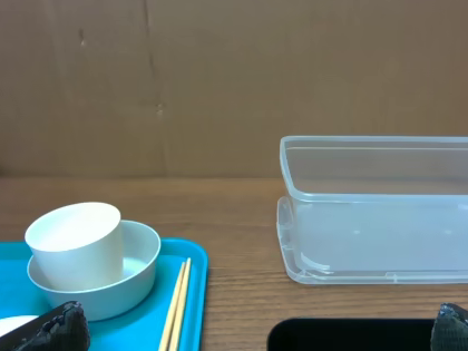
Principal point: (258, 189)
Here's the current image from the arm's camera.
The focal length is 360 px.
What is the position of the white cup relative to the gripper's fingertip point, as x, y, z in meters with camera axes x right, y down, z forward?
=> -0.161, 0.007, 0.217
